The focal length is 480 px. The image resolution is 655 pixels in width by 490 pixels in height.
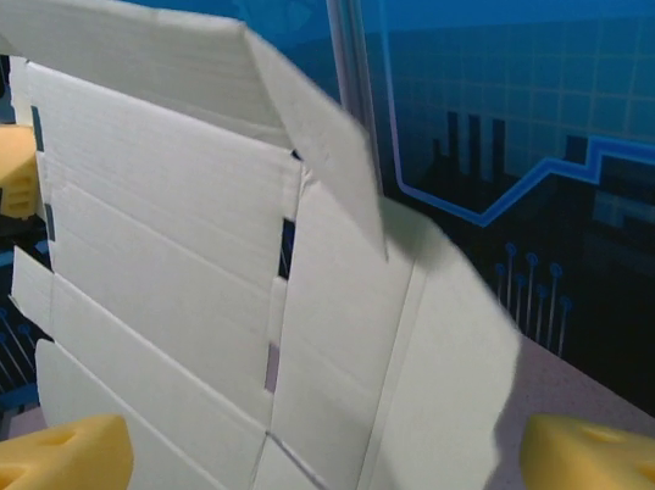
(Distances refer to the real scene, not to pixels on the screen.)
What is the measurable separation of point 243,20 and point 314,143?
28.41 inches

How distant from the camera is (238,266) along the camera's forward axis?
0.503ft

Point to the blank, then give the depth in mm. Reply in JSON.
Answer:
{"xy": [170, 280], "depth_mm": 178}

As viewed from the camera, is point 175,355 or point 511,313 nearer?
point 175,355

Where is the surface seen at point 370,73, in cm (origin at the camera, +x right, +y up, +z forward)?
(7.3, 29.3, 82.7)

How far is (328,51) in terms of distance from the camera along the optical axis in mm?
816

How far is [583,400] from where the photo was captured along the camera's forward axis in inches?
21.88

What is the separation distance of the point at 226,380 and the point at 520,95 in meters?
0.511

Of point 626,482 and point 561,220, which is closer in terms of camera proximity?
point 626,482

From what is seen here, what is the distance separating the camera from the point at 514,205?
61.7 cm

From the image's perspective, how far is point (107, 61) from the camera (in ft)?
0.490

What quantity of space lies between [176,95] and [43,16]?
0.167 ft

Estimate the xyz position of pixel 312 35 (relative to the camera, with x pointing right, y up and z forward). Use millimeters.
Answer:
(-25, 344, 795)

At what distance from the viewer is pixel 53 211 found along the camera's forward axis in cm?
22.1

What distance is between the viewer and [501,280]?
0.685m

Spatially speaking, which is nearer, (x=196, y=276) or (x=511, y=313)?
(x=196, y=276)

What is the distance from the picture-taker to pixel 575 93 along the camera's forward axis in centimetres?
49.2

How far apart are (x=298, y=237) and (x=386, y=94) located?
0.720 m
